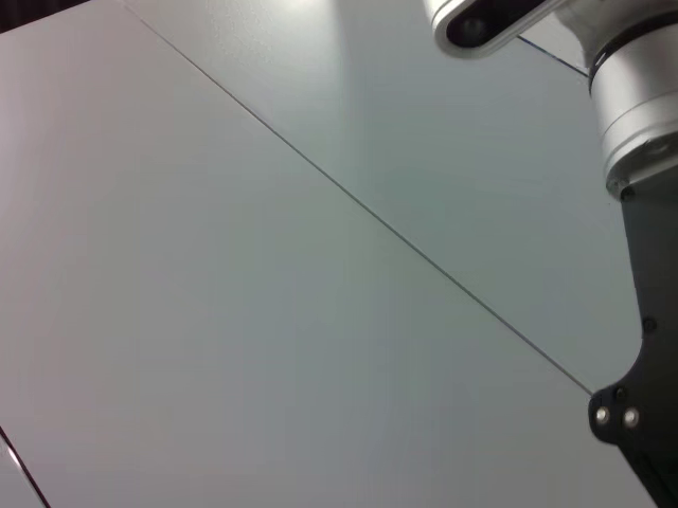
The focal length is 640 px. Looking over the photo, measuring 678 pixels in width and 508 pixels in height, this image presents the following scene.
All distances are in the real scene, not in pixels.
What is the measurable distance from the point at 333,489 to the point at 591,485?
18.4cm

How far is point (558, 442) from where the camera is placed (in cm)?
48.1

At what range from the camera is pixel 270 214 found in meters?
0.60

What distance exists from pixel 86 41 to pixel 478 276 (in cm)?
52.0

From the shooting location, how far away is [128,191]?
0.62m

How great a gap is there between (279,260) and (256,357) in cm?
9.6

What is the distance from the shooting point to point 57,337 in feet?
1.72

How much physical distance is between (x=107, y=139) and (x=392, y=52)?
1.101 feet

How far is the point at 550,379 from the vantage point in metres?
0.51

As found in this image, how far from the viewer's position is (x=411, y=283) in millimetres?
561

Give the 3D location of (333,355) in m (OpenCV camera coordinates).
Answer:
(0.001, 0.080, 0.519)

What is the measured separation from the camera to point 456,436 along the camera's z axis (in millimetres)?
482

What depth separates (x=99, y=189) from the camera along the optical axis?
2.023 feet

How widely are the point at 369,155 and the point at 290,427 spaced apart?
11.65 inches

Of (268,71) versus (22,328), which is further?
(268,71)

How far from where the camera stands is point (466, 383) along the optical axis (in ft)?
1.66

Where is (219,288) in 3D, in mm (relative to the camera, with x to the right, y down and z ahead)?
(-96, 27, 554)

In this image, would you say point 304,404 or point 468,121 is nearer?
point 304,404

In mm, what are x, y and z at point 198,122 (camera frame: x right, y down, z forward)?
(-138, -140, 673)

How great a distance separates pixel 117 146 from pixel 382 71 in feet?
0.99

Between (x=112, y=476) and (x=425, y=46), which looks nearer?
(x=112, y=476)
